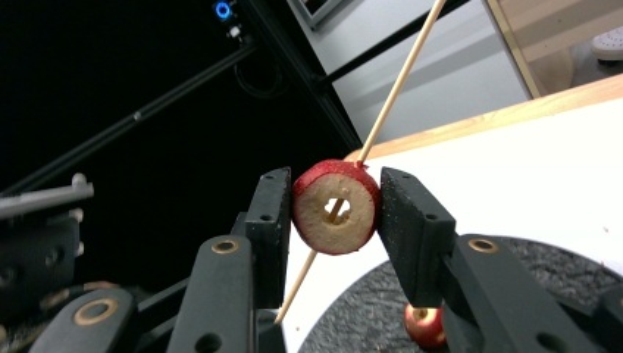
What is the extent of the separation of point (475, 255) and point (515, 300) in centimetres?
1.4

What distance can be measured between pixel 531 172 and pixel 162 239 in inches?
50.23

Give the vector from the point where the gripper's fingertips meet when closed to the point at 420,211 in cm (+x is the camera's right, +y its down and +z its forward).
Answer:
(1.7, 0.2, -3.6)

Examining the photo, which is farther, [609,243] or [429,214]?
[609,243]

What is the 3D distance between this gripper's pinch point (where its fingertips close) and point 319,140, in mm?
1631

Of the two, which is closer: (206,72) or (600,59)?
(206,72)

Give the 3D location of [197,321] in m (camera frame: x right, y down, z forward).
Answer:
(-0.018, 0.023, 0.050)

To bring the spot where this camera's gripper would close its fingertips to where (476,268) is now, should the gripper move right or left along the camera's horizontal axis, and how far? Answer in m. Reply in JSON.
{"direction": "right", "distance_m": 0.023}

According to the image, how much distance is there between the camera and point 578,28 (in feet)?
3.76

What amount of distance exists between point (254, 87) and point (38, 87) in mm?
821

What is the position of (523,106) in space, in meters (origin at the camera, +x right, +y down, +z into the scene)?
(0.273, -0.089, 0.406)

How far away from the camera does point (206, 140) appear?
138.8 centimetres

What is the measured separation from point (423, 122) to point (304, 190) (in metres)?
1.69

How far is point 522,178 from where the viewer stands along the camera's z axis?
0.28 metres

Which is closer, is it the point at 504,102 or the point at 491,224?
the point at 491,224

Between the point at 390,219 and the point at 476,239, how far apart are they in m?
0.03

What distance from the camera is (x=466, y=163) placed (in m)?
0.35

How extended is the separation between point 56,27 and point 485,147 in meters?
1.42

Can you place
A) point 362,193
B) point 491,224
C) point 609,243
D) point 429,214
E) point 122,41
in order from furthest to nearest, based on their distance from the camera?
point 122,41
point 491,224
point 609,243
point 362,193
point 429,214

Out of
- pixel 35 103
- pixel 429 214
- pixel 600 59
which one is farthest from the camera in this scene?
pixel 600 59

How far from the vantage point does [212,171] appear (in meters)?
1.39

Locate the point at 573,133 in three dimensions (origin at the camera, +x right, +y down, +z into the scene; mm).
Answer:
(234, -38, 282)

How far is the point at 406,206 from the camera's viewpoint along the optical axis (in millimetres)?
83

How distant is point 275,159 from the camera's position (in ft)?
5.18

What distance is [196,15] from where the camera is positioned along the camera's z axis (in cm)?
141.8

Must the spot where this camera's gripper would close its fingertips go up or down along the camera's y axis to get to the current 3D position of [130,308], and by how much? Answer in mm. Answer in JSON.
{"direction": "down", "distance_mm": 17}

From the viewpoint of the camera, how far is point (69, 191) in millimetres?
148
